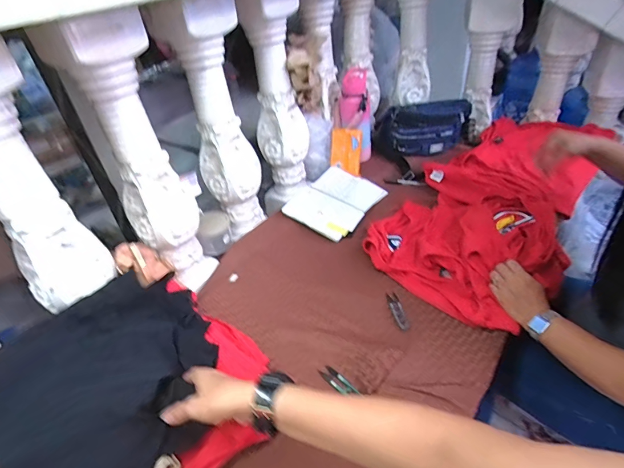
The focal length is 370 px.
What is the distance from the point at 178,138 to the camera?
126.3cm

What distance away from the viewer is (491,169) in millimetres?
1066

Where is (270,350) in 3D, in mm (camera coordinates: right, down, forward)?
(-77, 214, 682)

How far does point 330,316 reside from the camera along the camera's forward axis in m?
0.73

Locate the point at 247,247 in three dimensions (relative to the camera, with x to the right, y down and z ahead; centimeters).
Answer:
(-16.2, 3.3, 92.3)

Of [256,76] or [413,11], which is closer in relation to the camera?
[256,76]

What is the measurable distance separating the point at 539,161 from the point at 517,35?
1.69 meters

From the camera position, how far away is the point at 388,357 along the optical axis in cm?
64.5

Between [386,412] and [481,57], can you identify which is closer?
[386,412]

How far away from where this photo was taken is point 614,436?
64.0cm

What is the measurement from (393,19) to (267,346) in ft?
3.95

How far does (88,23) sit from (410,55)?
0.93 m

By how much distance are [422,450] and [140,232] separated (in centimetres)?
66.2

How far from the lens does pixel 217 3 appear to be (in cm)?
69.7

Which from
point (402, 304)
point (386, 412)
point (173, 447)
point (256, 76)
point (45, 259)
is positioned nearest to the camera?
point (386, 412)

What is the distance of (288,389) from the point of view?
419mm

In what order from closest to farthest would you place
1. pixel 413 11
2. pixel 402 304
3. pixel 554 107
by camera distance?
pixel 402 304, pixel 413 11, pixel 554 107

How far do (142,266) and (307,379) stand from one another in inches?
14.46

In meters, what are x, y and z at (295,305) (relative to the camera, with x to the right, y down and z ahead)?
(-0.035, 0.147, 0.760)

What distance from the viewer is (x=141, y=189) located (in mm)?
709

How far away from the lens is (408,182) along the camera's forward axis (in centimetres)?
105.5

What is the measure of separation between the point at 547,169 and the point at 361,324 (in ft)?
1.87

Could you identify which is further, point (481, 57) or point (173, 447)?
point (481, 57)
